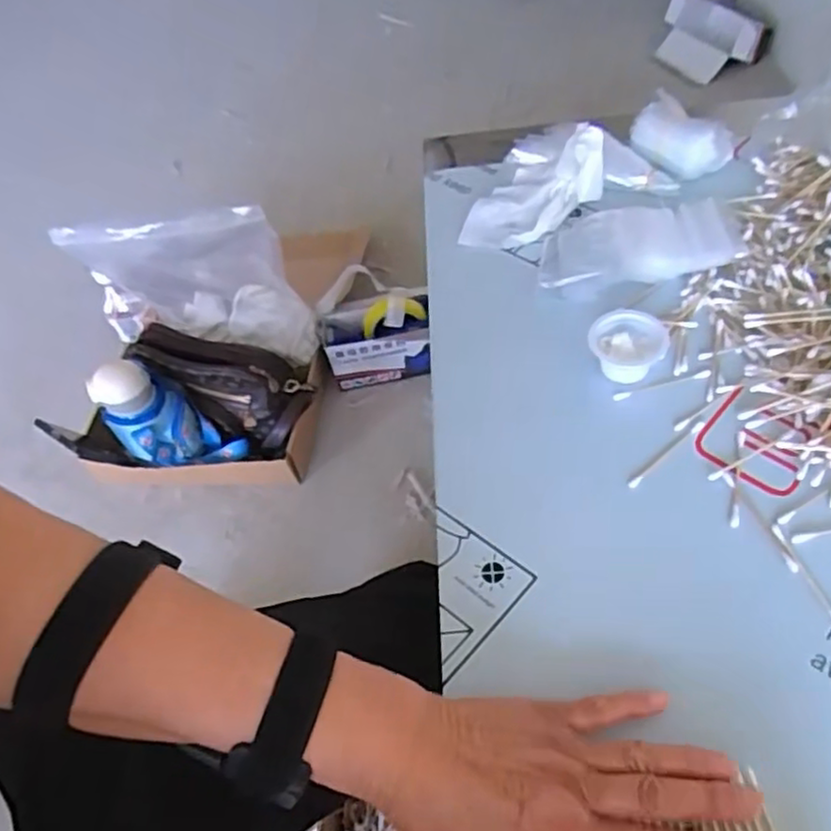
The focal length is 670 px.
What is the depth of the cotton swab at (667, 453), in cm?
44.2
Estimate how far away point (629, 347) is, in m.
0.462
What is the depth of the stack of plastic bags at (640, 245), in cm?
55.0
